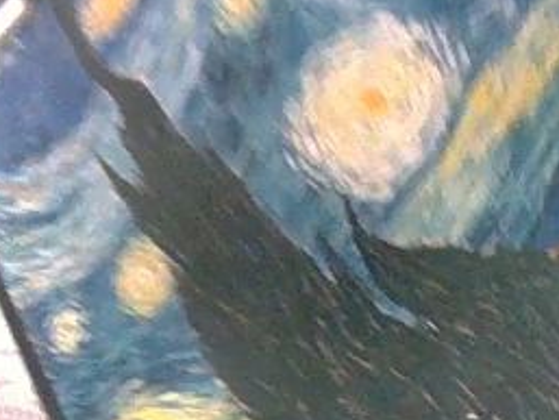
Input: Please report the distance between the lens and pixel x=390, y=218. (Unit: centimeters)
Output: 13 centimeters
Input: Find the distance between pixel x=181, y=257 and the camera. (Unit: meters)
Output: 0.16 meters
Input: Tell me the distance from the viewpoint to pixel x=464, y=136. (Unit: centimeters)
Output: 13 centimeters
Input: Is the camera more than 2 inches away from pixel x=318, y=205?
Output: yes
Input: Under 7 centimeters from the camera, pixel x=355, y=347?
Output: no
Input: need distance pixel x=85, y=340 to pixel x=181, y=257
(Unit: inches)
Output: 1 inch
